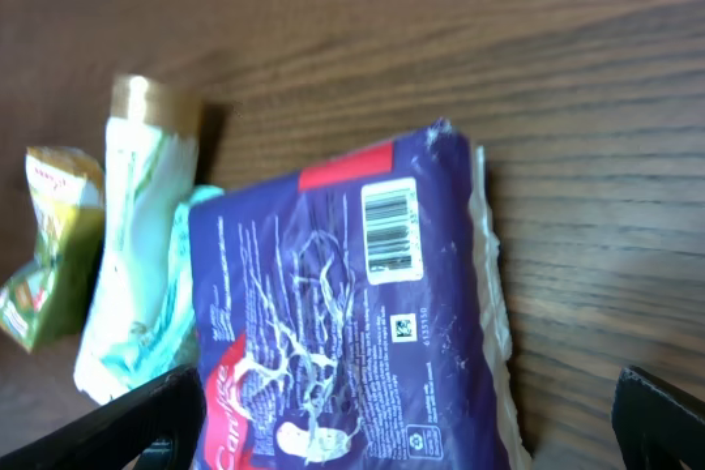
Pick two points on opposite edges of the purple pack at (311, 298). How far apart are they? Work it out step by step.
Physical span ≈ 12.2 cm
Edges: (194, 301), (500, 294)
Apparent span = √((500 - 194)² + (301 - 294)²) = 306 px
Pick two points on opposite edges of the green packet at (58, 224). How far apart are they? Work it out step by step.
Physical span ≈ 14.0 cm
Edges: (29, 350), (76, 150)
Apparent span = √((76 - 29)² + (350 - 150)²) = 205 px
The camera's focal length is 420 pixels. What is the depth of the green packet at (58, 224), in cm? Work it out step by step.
Distance = focal length × physical span / apparent span = 420 × 14.0 / 205 = 28.7 cm
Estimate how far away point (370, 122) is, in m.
0.218
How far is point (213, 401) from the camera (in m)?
0.161
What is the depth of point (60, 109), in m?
0.383
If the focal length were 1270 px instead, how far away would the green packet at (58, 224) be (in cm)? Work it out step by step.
Distance = focal length × physical span / apparent span = 1270 × 14.0 / 205 = 86.7 cm
